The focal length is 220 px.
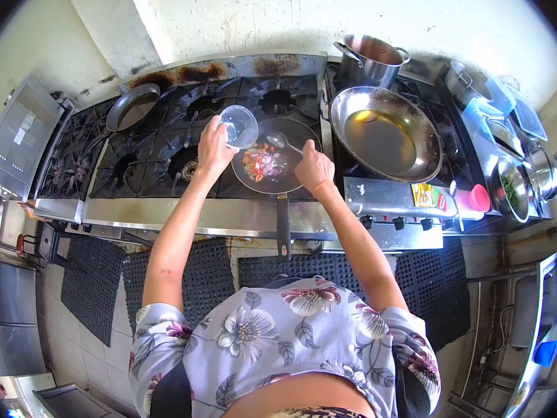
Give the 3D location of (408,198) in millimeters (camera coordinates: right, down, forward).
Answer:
(402, -36, 578)

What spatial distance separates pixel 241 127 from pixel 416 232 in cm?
88.0

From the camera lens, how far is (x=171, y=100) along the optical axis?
775mm

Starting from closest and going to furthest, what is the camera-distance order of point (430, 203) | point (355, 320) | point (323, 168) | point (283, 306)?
1. point (355, 320)
2. point (283, 306)
3. point (323, 168)
4. point (430, 203)

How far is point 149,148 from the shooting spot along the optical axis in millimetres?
697

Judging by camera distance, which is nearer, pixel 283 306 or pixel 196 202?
pixel 283 306

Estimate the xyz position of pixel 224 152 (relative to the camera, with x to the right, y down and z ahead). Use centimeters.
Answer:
(-10.9, -11.4, 41.6)

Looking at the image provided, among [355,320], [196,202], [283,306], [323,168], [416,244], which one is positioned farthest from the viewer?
[416,244]

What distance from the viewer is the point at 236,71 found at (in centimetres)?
76.2

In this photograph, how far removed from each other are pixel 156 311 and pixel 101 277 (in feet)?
6.230

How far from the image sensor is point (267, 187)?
1.983 feet

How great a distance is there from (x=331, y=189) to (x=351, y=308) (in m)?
0.227

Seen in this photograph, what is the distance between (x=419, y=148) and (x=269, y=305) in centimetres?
68.7

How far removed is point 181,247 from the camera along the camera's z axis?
13.25 inches

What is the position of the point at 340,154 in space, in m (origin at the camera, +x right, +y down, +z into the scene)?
(0.191, -0.169, 0.631)

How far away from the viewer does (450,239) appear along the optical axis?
4.428 ft

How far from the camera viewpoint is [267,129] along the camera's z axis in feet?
2.113

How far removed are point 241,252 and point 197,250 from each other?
309 mm

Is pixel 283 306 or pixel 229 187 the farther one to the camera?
pixel 229 187

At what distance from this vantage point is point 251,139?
0.527 metres

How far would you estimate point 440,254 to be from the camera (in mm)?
1311

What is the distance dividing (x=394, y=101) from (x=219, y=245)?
4.189 ft

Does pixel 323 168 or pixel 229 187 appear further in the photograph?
pixel 229 187
